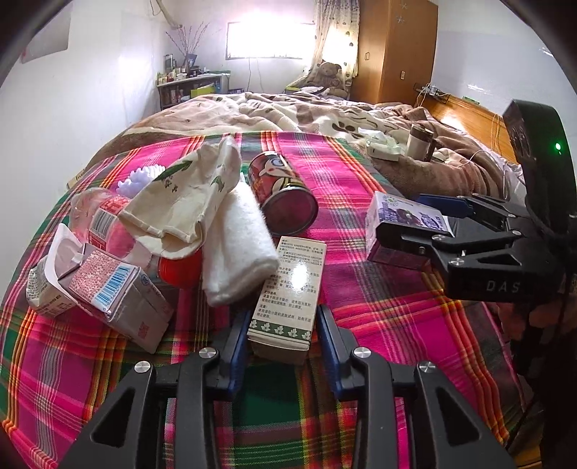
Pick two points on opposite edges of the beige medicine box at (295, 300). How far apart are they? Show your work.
Real size ≈ 2.8 cm
Opposite edges: (260, 293), (317, 305)
Apparent size = sqrt((317 - 260)^2 + (305 - 293)^2) = 58 px
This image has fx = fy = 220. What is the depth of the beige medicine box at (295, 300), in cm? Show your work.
Depth = focal length * real size / apparent size = 220 * 2.8 / 58 = 10.6 cm
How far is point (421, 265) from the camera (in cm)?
15.8
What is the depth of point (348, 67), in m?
1.768
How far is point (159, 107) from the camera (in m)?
1.663
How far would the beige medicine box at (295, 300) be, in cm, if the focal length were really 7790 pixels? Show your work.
Depth = focal length * real size / apparent size = 7790 * 2.8 / 58 = 376.1 cm
